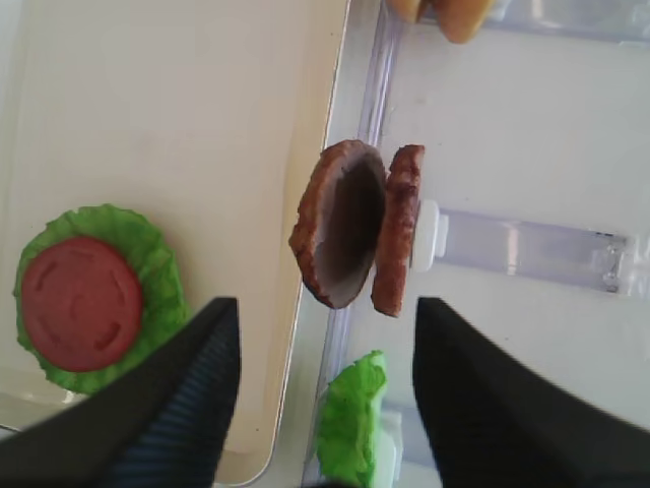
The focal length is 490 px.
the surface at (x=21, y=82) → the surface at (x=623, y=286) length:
418 mm
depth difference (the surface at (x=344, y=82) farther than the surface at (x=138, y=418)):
251 mm
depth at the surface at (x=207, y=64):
333 mm
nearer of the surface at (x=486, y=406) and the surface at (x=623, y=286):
The surface at (x=486, y=406)
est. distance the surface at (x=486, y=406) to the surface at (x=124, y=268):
281 mm
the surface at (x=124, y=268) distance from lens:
312 mm
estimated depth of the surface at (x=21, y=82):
354 mm
